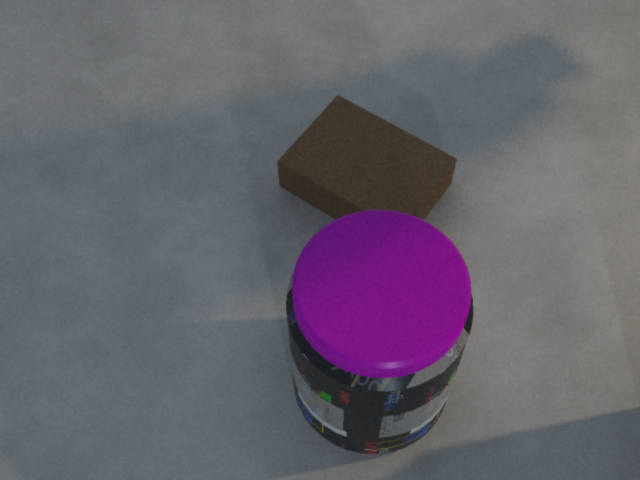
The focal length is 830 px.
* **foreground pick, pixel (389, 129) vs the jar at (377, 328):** jar at (377, 328)
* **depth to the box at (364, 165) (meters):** 0.527
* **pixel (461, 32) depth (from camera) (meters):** 0.627
